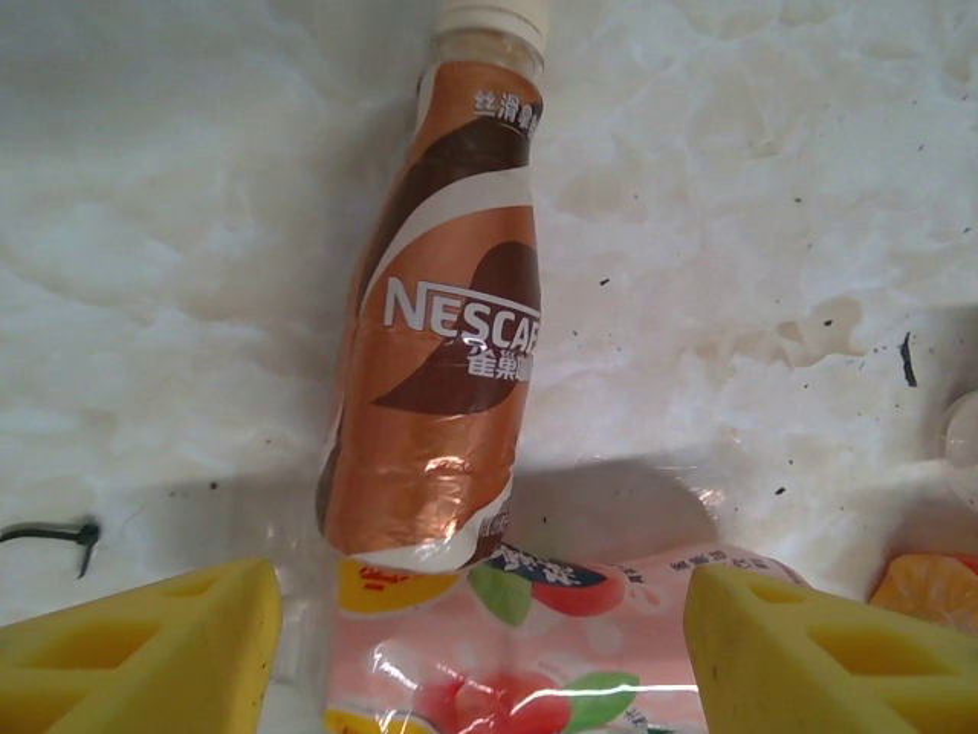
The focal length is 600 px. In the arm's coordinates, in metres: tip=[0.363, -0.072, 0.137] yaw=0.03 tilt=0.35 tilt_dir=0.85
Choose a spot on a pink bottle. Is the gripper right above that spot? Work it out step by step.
Pink bottle: pixel (518, 665)
Where the gripper would land: (423, 459)
Offset right in the image ≈ 0.026 m
Offset up in the image ≈ -0.064 m
Image right, in the arm's axes = (cos(yaw), sin(yaw)) = (cos(0.03), sin(0.03)) = (1.000, 0.030)
Image up, in the arm's axes = (-sin(yaw), cos(yaw)) = (-0.030, 1.000)
Move = offset right × image right + offset up × image up = 0.026 × (1.000, 0.030) + (-0.064) × (-0.030, 1.000) = (0.028, -0.063) m
New position = tip + move = (0.363, -0.072) + (0.028, -0.063) = (0.391, -0.135) m
Distance to move = √(0.028² + (-0.063)²) = 0.069 m
Lined up (within 0.02 m)? 0.069 ≥ 0.02, so no
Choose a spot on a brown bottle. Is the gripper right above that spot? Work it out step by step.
Brown bottle: pixel (443, 352)
Where the gripper would land: (423, 459)
Offset right in the image ≈ 0.006 m
Offset up in the image ≈ 0.027 m
Image right, in the arm's axes = (cos(yaw), sin(yaw)) = (cos(0.03), sin(0.03)) = (1.000, 0.030)
Image up, in the arm's axes = (-sin(yaw), cos(yaw)) = (-0.030, 1.000)
Move = offset right × image right + offset up × image up = 0.006 × (1.000, 0.030) + 0.027 × (-0.030, 1.000) = (0.005, 0.027) m
New position = tip + move = (0.363, -0.072) + (0.005, 0.027) = (0.368, -0.045) m
Distance to move = √(0.005² + 0.027²) = 0.027 m
Lined up (within 0.02 m)? 0.027 ≥ 0.02, so no
